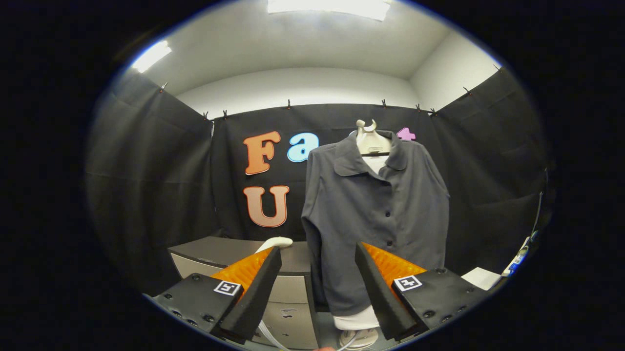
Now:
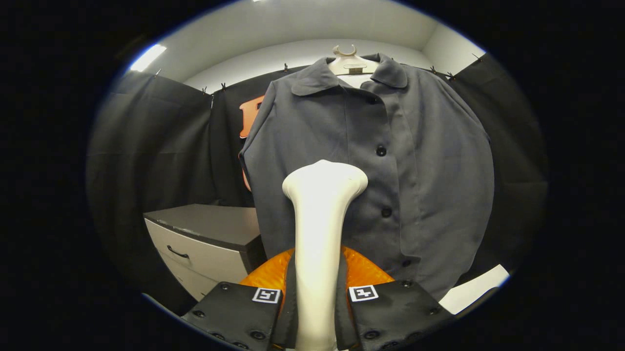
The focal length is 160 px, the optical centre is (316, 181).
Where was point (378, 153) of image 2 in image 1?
[386, 215]
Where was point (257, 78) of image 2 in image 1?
[260, 111]
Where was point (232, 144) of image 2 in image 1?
[234, 178]
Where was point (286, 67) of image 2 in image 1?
[289, 104]
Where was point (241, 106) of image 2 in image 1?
[245, 141]
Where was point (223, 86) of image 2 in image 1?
[225, 113]
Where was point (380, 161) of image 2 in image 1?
[387, 219]
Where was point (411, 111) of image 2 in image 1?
[405, 188]
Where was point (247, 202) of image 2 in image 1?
[250, 234]
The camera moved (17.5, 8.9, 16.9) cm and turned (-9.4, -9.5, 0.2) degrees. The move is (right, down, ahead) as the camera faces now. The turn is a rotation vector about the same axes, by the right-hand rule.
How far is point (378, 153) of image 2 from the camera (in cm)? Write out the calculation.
In image 1: (386, 215)
Lens distortion: too large to triangulate
Depth by eye ~ 21.9 cm
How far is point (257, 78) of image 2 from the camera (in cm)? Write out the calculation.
In image 1: (260, 111)
Lens distortion: too large to triangulate
Depth by eye ~ 97.6 cm
